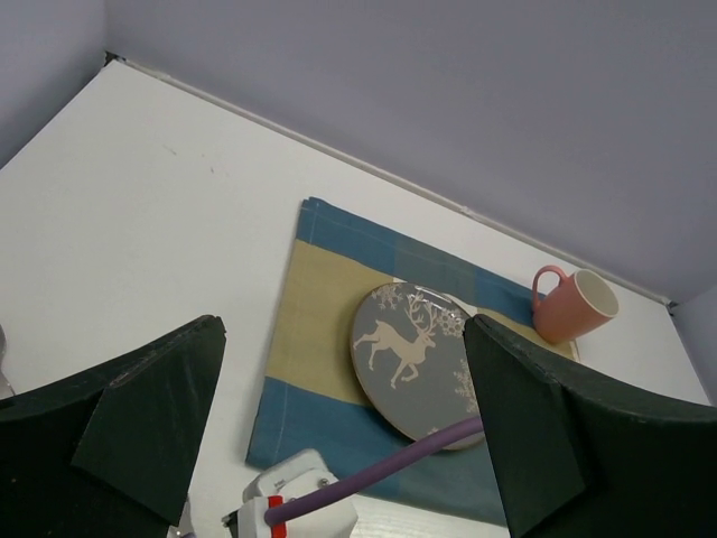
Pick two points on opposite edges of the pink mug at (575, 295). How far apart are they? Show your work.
True span ≈ 9.7 cm
Opposite edges: (575, 272), (575, 337)
Apparent span = 337 - 272 = 65 px
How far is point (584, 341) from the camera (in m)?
0.708
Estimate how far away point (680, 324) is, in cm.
92.8
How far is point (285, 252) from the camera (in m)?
0.543
